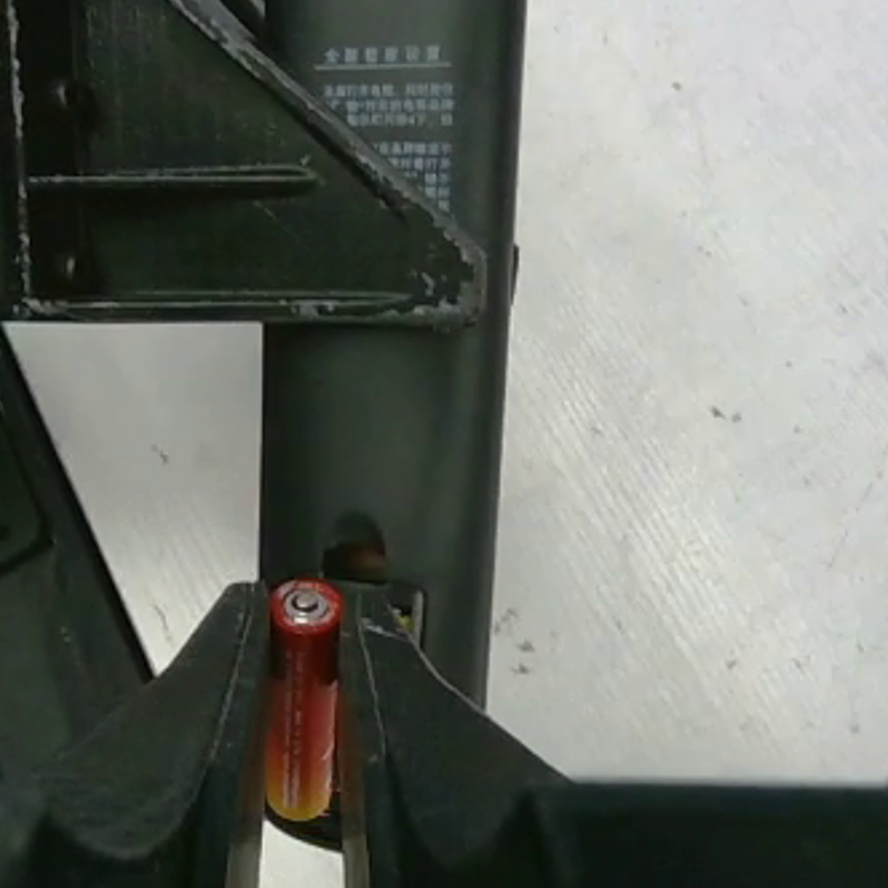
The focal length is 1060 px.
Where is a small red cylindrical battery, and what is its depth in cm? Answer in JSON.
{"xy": [306, 696], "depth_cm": 13.8}
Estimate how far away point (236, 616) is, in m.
0.131
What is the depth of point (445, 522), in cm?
19.2
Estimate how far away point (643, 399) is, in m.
0.360
